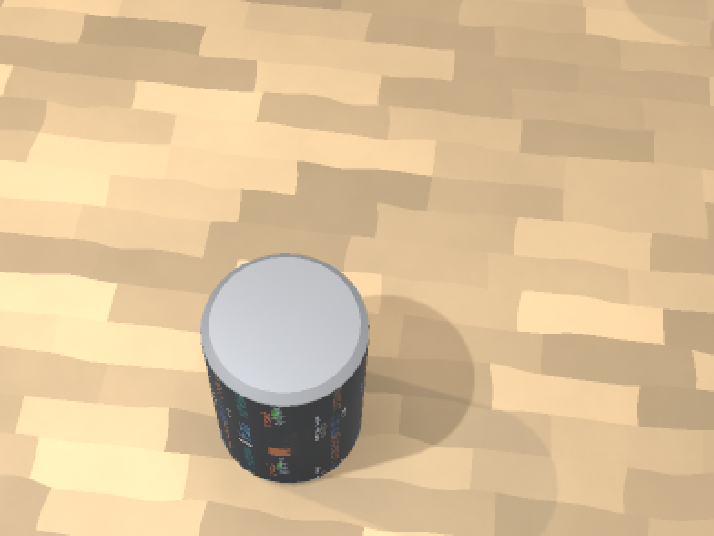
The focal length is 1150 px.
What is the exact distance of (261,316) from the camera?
500mm

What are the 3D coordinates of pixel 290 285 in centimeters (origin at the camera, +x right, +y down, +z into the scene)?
(-3.0, 0.8, 50.8)

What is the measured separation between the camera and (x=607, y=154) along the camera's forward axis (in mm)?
682

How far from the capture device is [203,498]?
573 millimetres

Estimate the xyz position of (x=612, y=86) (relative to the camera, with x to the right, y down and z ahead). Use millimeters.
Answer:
(156, -111, 707)

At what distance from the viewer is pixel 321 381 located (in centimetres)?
48.6

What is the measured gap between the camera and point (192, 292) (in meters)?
0.629

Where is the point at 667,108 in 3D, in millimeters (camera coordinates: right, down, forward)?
(188, -96, 700)

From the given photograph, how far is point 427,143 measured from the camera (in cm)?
68.2

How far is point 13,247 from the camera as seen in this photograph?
0.640m

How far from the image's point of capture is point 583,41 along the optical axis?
28.50 inches

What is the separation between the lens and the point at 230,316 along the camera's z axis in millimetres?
500
